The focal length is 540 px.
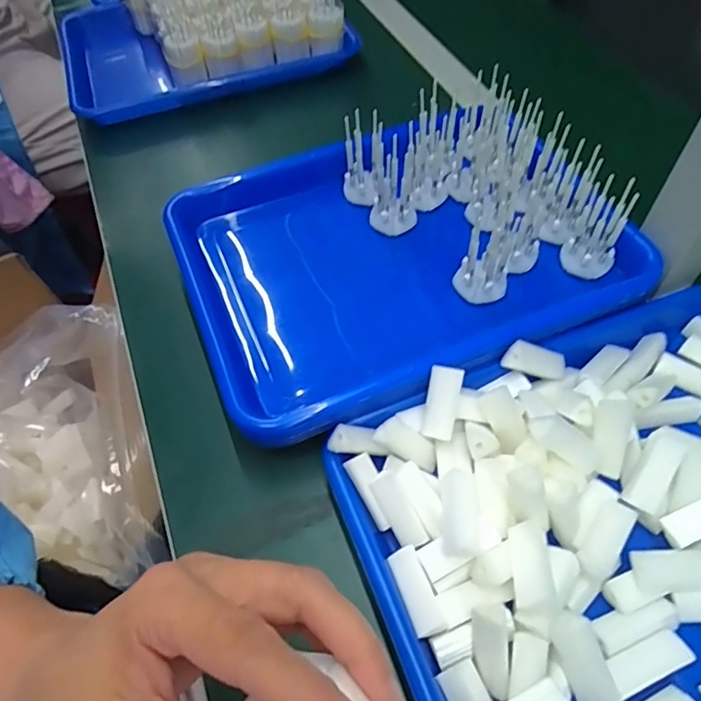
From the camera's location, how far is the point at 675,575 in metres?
0.30

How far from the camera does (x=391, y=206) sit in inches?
17.38

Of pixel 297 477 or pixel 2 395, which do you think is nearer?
pixel 297 477

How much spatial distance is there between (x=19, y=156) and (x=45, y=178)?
0.169ft

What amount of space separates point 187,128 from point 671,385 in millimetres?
546

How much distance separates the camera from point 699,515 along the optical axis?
306 mm

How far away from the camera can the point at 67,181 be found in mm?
991

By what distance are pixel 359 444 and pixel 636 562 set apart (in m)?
0.17

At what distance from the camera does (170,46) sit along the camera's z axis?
584 mm

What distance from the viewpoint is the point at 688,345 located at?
0.39 meters

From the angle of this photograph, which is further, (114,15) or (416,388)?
(114,15)

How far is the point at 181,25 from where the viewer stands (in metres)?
0.58

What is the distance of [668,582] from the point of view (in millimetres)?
296

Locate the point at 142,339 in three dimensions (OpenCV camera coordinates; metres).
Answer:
(-0.180, -0.009, 0.463)

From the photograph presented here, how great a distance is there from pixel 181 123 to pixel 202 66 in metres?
0.07

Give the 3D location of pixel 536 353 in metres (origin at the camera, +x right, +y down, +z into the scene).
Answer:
(0.126, 0.002, 0.363)

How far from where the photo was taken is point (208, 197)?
46.1 cm

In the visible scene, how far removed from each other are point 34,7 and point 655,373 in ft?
4.30

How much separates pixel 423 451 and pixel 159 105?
49.0 centimetres

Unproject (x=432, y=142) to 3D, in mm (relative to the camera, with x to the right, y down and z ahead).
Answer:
(71, -180, 463)

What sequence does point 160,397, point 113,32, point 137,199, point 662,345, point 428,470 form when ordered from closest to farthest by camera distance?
1. point 428,470
2. point 662,345
3. point 160,397
4. point 137,199
5. point 113,32

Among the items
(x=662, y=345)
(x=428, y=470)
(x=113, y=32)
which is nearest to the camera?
(x=428, y=470)
